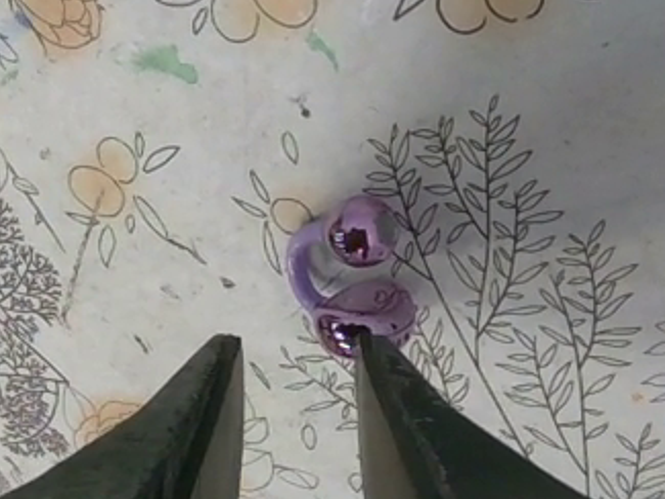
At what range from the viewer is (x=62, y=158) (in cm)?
17.6

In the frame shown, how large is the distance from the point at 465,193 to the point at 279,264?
0.041 metres

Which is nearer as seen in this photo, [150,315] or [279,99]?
[279,99]

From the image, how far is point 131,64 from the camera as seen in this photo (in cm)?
15.9

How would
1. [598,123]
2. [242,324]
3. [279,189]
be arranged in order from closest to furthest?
[598,123] < [279,189] < [242,324]

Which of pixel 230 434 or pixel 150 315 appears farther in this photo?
pixel 150 315

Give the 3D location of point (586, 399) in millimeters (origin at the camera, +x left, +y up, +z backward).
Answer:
(-48, -28, -169)

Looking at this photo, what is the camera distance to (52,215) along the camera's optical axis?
186 millimetres

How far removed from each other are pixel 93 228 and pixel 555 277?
0.094 m

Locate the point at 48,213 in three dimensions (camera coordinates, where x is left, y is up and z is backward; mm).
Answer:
(60, 8, -186)

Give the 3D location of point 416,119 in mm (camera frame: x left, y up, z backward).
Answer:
(-14, 22, -148)

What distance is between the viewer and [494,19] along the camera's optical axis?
0.444 ft

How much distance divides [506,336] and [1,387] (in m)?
0.132

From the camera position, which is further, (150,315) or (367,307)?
(150,315)

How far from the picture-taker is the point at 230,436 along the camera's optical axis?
122mm

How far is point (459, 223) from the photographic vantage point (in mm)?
156

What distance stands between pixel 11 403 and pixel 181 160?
9.9 centimetres

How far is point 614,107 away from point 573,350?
0.049m

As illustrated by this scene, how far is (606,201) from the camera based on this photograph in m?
0.146

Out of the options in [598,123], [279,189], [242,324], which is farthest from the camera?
[242,324]

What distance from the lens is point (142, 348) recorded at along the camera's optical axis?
0.654 ft

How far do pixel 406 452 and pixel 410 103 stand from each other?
7.1cm

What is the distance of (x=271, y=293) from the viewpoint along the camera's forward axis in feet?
0.586
